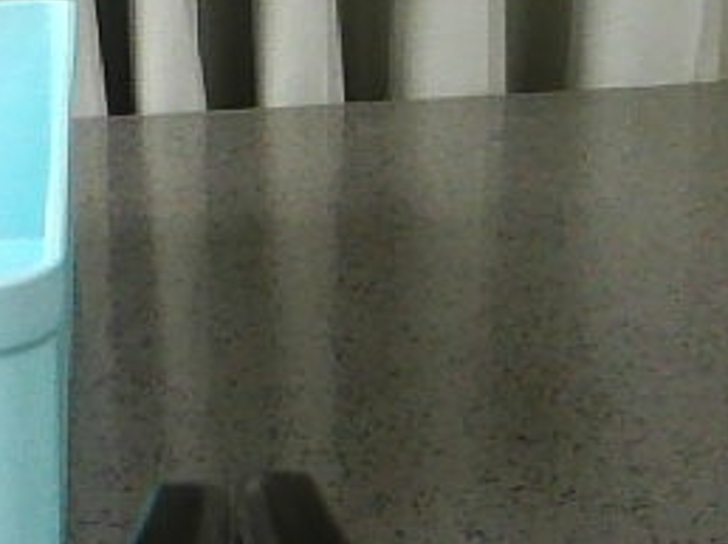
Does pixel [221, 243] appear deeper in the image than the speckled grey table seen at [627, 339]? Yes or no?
yes
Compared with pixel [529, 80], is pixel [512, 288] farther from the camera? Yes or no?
no
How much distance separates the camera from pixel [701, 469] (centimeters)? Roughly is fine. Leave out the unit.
40
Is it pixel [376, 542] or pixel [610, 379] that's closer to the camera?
pixel [376, 542]
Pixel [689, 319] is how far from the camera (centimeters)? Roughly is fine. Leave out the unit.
50
